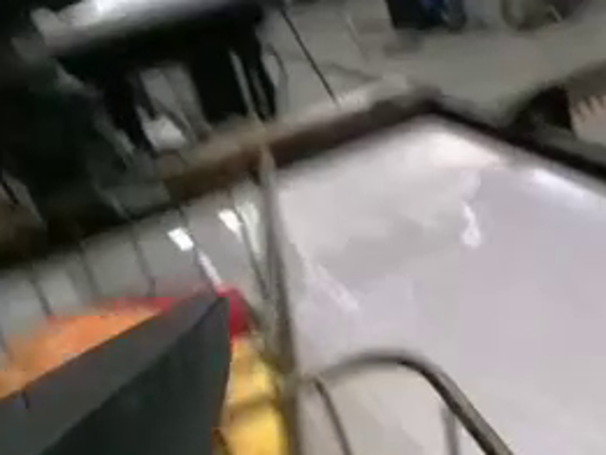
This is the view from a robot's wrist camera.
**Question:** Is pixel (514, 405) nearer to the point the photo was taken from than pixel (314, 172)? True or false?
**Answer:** true

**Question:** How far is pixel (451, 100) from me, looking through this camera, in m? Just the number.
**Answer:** 0.756

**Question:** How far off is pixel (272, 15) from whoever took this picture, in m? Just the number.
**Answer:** 1.101

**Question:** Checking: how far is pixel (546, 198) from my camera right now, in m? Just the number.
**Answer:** 0.529

